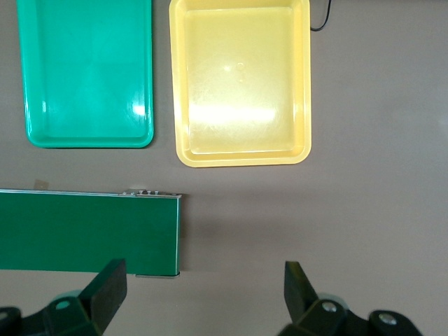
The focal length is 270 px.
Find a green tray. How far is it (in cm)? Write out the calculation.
Pixel: (86, 48)
Opposite edges: (22, 74), (151, 72)
Span in the image = sqrt((151 - 22)^2 + (74 - 72)^2) = 129 px
Real span: about 25.0 cm
Distance from the camera = focal length * real span / span in the image = 270 * 25.0 / 129 = 52.3 cm
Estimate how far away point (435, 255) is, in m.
0.57
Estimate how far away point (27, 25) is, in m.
0.52
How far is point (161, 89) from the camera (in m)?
0.54
